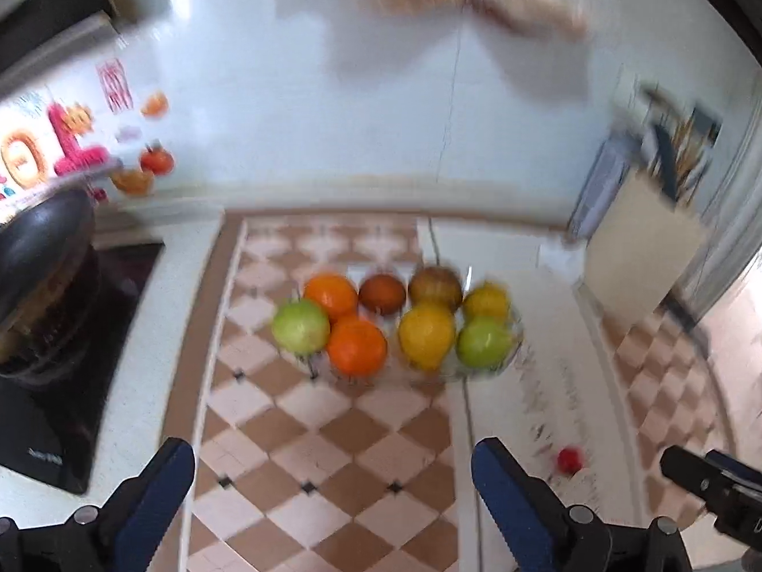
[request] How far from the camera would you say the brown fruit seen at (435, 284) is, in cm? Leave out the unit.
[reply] 36.6
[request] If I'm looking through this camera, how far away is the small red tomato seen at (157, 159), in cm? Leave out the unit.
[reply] 45.6
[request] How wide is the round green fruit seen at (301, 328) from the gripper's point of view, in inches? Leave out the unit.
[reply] 2.2
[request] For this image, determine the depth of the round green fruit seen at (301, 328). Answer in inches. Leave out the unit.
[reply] 12.7
